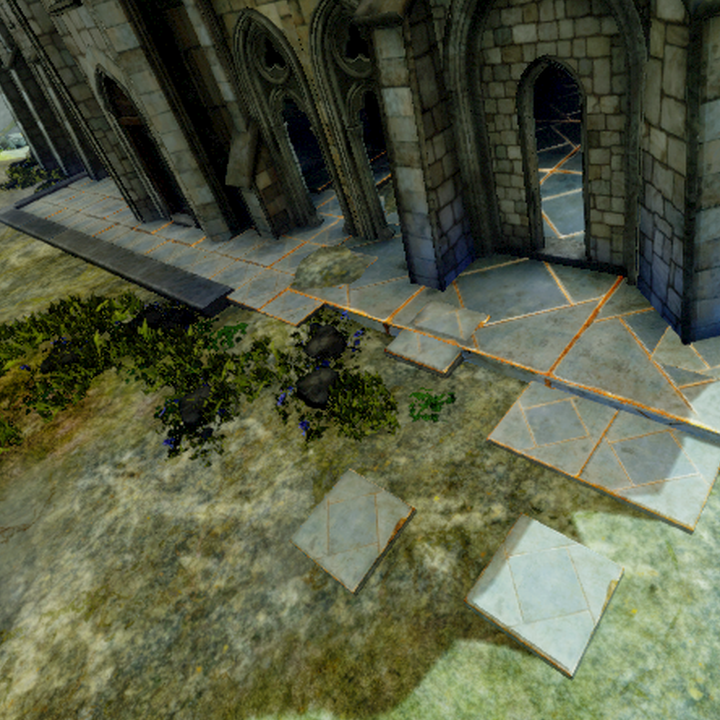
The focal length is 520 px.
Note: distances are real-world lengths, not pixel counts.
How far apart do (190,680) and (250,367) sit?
14.1 ft

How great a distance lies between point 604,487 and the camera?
200 inches

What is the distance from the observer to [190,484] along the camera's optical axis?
7.30 m

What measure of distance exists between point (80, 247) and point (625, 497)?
48.1 ft

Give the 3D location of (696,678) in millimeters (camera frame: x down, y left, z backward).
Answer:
(2377, -2538, -3864)

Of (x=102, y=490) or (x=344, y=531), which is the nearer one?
(x=344, y=531)

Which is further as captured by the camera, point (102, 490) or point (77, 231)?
point (77, 231)

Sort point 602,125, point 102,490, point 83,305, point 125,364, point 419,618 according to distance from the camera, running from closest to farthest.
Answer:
point 419,618 → point 602,125 → point 102,490 → point 125,364 → point 83,305

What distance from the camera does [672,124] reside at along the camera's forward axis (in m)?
4.90

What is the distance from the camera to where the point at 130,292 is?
1131 centimetres

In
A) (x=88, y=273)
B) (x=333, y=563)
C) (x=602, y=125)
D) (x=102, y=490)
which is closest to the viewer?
(x=333, y=563)

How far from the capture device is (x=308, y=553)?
224 inches

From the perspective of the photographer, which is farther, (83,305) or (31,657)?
(83,305)

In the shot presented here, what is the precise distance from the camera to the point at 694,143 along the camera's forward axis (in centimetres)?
462

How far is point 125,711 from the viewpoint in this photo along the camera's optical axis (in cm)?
534

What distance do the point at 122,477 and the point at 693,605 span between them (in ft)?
23.3

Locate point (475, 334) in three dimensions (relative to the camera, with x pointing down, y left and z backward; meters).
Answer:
(-0.38, -1.66, -7.18)

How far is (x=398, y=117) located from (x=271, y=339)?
398 cm

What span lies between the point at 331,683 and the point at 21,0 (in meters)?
14.7

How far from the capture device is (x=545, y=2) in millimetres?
5608

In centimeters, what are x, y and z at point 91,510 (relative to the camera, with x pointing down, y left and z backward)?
(199, 359, -753)

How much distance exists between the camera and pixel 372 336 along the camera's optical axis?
324 inches

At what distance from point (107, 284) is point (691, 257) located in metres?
12.1
